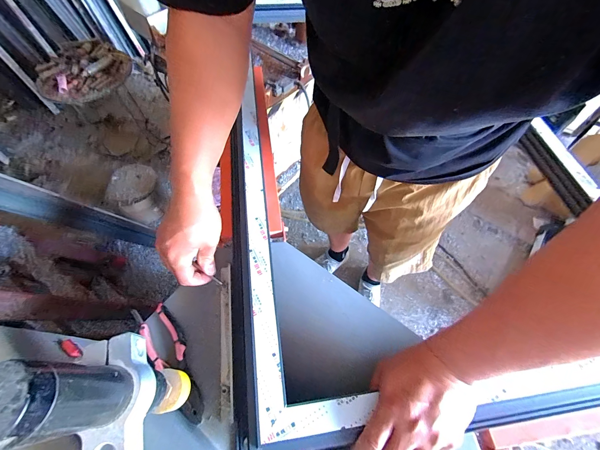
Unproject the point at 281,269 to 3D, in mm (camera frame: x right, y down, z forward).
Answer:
(-34, 81, 482)

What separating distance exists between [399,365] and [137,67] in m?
2.53

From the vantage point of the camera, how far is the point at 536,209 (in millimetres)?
1476

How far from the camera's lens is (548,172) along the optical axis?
0.58 metres

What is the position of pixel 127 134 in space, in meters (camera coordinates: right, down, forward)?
(-1.138, -0.596, 1.747)

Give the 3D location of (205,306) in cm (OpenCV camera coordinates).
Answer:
(-15.7, 13.5, 44.0)

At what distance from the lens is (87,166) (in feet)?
5.43

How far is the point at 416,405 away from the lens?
30.0 cm

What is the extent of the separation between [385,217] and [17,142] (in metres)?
2.41

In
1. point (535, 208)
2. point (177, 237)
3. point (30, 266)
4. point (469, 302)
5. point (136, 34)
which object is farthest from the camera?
point (136, 34)

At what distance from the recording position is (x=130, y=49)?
2021mm

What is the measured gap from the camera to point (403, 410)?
0.979ft

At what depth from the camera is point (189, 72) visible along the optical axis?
1.109 ft

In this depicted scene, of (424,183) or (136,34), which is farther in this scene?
(136,34)

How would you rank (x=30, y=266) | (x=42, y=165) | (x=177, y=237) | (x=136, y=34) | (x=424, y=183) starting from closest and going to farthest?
(x=177, y=237) → (x=424, y=183) → (x=30, y=266) → (x=42, y=165) → (x=136, y=34)

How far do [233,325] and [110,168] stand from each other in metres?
1.72

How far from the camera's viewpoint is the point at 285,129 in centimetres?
114.7

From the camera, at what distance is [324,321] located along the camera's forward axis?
17.31 inches

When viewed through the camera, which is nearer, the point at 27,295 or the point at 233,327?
the point at 233,327

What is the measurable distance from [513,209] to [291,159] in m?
1.29

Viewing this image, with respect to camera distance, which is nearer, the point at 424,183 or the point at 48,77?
the point at 424,183

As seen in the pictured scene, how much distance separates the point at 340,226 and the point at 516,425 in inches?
22.74

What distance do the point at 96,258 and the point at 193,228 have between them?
1322 millimetres
